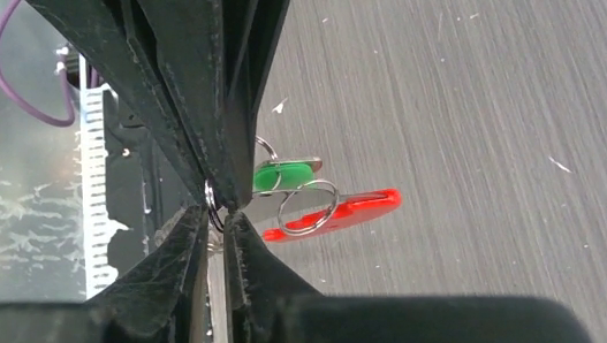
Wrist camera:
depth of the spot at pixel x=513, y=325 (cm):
3.7
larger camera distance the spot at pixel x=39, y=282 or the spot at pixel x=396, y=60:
spot at pixel x=396, y=60
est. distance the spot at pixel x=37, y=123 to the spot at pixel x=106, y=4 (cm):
52.1
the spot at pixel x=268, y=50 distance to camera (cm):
15.1
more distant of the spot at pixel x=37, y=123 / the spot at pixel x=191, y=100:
spot at pixel x=37, y=123
